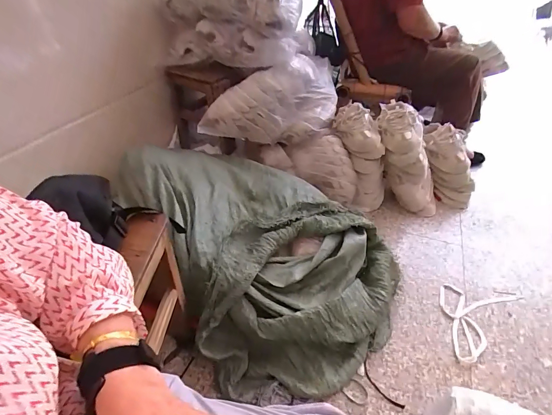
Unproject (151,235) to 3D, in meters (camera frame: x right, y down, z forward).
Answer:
(-0.212, 0.048, 0.565)

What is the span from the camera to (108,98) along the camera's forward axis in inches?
56.25

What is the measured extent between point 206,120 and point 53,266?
31.20 inches

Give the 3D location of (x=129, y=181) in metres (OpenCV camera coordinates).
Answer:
(-0.406, -0.072, 0.920)

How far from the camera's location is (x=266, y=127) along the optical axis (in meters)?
1.095

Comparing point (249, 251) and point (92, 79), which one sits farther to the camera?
point (92, 79)

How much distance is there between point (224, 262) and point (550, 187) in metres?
1.490

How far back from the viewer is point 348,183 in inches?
47.01

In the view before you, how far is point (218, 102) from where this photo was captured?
1.042 metres

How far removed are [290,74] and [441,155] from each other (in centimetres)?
69.6

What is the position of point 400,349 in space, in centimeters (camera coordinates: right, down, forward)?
(32.6, 37.2, 87.0)

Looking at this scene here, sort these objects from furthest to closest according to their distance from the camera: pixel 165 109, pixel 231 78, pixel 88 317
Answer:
pixel 165 109 → pixel 231 78 → pixel 88 317

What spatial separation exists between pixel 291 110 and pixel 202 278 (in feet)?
2.043

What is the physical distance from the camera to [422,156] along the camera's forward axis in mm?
1200

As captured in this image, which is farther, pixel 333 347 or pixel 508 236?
pixel 508 236

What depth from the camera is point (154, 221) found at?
1.949 feet

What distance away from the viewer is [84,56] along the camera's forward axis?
4.803 feet

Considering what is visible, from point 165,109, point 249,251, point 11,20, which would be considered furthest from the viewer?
point 11,20

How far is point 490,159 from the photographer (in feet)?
5.270

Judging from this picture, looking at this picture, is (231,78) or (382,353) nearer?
(382,353)

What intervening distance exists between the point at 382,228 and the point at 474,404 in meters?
0.672

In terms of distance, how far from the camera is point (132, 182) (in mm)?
911

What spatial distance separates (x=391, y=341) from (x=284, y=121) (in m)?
0.723
